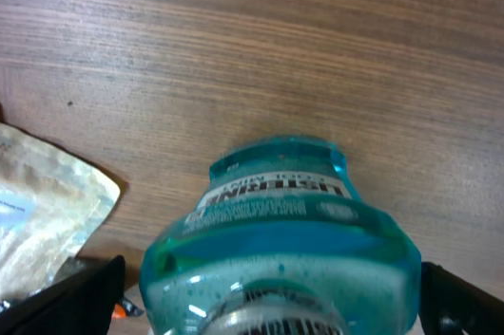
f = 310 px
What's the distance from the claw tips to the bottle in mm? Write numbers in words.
twenty-seven millimetres
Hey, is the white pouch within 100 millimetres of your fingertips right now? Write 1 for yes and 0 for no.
0
